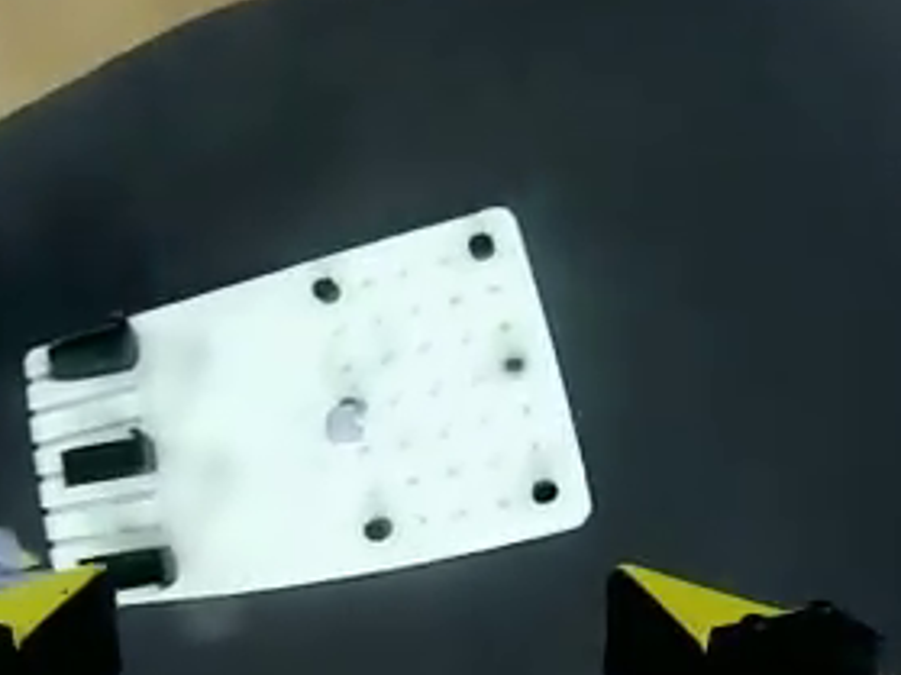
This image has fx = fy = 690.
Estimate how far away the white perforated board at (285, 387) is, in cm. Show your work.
Actual size ≈ 15.6 cm
Edge pixels: (256, 280), (337, 576)
Size in the image = √((337 - 256)² + (576 - 280)²) = 307 px
Distance = focal length × actual size / size in the image = 690 × 15.6 / 307 = 35.1 cm
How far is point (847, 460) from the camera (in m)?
0.276
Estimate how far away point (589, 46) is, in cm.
33.9
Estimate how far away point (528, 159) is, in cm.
33.7
